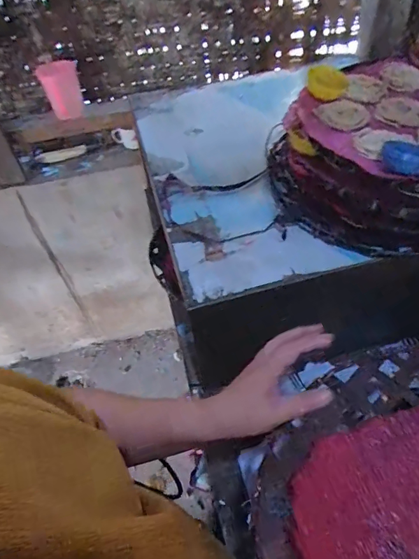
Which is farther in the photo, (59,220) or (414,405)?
(59,220)

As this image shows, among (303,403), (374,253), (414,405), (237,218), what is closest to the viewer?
(303,403)

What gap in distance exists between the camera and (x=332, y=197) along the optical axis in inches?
20.30

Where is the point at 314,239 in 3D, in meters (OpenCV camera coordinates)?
(0.141, -0.054, 0.542)

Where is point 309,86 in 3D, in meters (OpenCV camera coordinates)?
(0.138, -0.267, 0.559)

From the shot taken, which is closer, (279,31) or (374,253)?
(374,253)

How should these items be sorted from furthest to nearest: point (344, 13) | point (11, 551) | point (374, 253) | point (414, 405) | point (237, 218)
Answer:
point (344, 13), point (237, 218), point (374, 253), point (414, 405), point (11, 551)

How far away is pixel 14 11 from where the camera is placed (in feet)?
3.10

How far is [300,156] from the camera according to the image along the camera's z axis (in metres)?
0.54

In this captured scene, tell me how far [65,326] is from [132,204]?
622mm

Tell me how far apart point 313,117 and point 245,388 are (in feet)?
1.28

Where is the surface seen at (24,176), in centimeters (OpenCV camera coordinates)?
(-49.1, -27.3, 106.9)

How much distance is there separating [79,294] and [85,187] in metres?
0.42

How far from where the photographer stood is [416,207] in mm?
461

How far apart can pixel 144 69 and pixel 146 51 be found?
5.0 cm

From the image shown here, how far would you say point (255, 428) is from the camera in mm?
367

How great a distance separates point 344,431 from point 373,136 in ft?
1.18

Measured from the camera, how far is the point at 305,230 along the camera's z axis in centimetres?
54.9

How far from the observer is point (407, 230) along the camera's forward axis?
0.48 m

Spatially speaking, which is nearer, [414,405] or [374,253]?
[414,405]

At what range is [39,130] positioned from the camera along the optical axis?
1.06 meters

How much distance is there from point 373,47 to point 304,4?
20.8cm

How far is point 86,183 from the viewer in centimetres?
106.7
